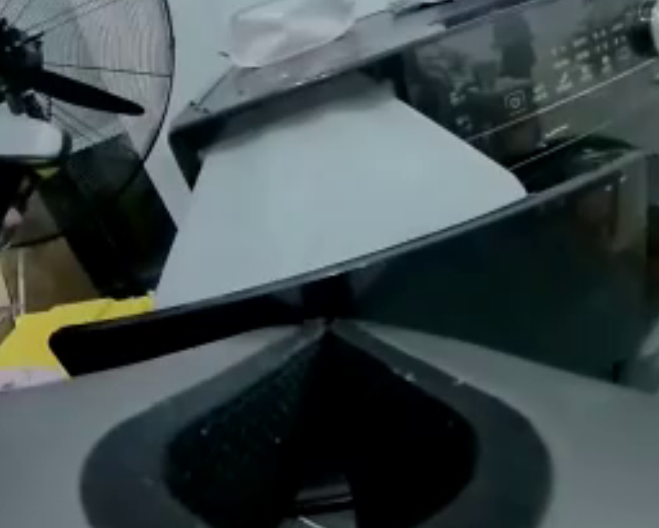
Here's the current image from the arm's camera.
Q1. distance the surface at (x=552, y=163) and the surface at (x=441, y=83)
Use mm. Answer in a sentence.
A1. Measured point to point, the surface at (x=552, y=163) and the surface at (x=441, y=83) are 145 mm apart.

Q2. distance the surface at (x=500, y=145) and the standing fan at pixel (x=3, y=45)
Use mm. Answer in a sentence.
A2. The distance separating the surface at (x=500, y=145) and the standing fan at pixel (x=3, y=45) is roughly 886 mm.

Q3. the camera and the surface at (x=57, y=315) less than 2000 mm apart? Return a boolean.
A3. true

